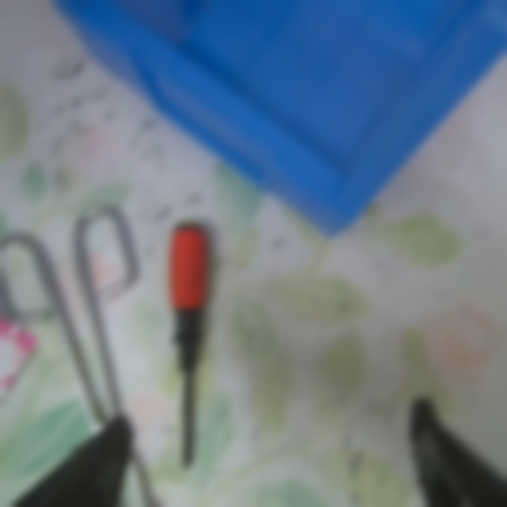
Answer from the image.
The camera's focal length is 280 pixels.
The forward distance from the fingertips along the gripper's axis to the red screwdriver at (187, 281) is 73mm.
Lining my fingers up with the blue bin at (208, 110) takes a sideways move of 26mm to the left.
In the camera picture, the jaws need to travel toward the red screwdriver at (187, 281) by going up.
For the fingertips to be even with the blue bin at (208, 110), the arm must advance 76mm.
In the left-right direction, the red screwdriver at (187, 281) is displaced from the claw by 44mm to the left.
